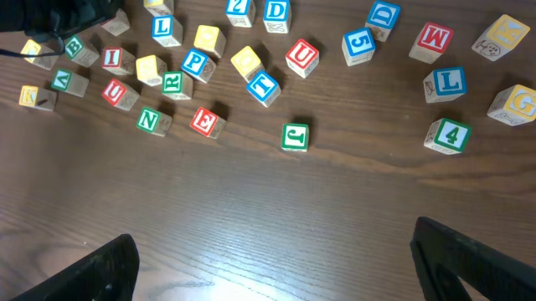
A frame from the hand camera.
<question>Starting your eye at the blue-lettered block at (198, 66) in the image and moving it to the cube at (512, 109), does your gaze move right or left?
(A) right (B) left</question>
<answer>(A) right</answer>
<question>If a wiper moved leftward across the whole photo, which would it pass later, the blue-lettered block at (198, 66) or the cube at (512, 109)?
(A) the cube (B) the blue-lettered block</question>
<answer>(B) the blue-lettered block</answer>
